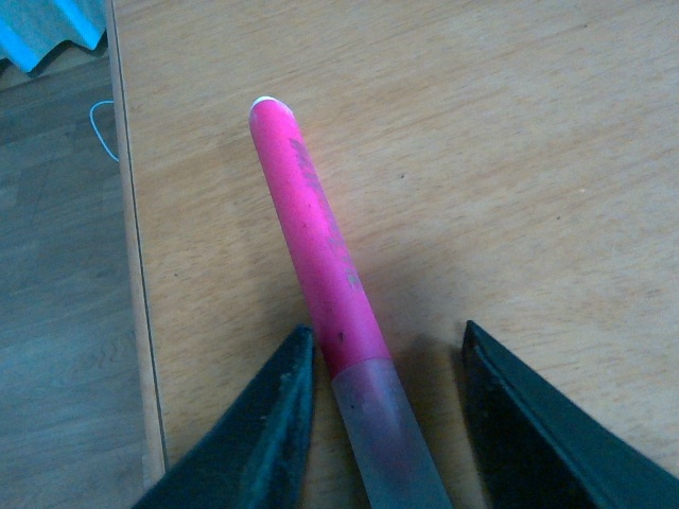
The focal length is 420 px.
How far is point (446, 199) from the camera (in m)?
0.122
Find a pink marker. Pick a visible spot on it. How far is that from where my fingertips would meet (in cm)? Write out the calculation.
Where the fingertips would meet: pixel (376, 349), depth ≈ 10.2 cm
Pink marker: pixel (399, 474), depth ≈ 8.0 cm
Forward = object depth − fingertip depth = 8.0 − 10.2 = -2.2 cm
Right of the fingertips ≈ 0.3 cm
Down from the fingertips ≈ 1.9 cm
Total distance = √(forward² + right² + down²) = √((-2.2)² + 0.3² + 1.9²) = 2.9 cm
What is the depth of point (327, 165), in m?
0.135
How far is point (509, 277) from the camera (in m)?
0.107
